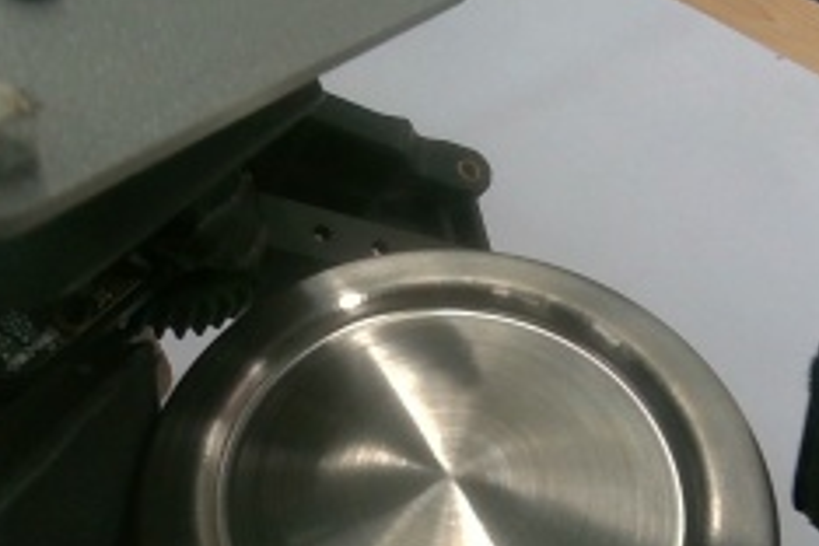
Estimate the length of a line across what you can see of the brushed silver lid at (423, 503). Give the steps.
Physical size ≈ 6.6 cm
Opposite edges: (140, 506), (767, 500)
Size in the image = √((767 − 140)² + (506 − 500)²) = 627 px
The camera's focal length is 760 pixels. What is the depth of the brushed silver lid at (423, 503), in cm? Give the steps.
Depth = focal length × physical size / size in the image = 760 × 6.6 / 627 = 8.0 cm
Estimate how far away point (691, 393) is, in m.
0.088
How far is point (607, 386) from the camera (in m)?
0.087
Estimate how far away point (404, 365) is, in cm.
8.6
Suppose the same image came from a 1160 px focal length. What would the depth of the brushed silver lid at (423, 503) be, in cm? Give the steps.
Depth = focal length × physical size / size in the image = 1160 × 6.6 / 627 = 12.2 cm
